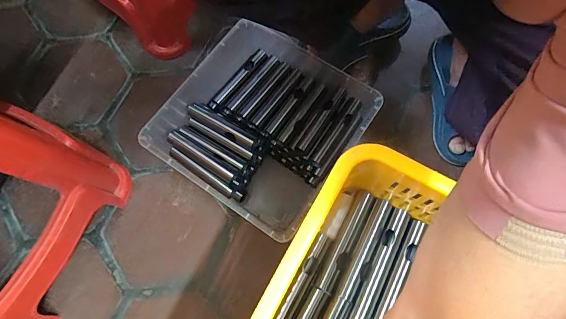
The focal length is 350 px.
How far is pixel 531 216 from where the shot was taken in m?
0.167

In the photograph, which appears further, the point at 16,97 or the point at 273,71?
the point at 16,97

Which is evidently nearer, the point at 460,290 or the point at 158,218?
the point at 460,290

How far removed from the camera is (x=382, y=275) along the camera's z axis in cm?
45.0

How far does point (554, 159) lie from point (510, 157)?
0.064 feet

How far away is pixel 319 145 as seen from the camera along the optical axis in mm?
606

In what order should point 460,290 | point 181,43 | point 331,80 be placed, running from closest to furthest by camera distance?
point 460,290, point 331,80, point 181,43

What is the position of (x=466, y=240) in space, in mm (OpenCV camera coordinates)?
(100, 44, 190)

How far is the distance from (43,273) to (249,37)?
521 mm

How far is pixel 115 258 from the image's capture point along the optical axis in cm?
64.9

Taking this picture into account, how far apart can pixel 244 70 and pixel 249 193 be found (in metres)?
0.235

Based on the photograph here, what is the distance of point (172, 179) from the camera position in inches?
27.19

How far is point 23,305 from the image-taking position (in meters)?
0.518

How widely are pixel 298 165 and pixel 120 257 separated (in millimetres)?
368

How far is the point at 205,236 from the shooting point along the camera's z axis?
65.4 centimetres

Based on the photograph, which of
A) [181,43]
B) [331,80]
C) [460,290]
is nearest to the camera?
[460,290]

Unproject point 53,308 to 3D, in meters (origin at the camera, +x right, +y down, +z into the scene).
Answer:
(-0.393, 0.256, 0.605)

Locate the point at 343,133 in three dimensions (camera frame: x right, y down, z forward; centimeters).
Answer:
(10.6, -4.6, 61.3)

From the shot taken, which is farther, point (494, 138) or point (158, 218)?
point (158, 218)

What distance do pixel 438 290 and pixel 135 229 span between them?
593mm

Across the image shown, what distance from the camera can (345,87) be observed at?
24.94 inches

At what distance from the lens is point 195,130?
2.111 feet

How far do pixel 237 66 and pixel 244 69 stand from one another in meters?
0.032
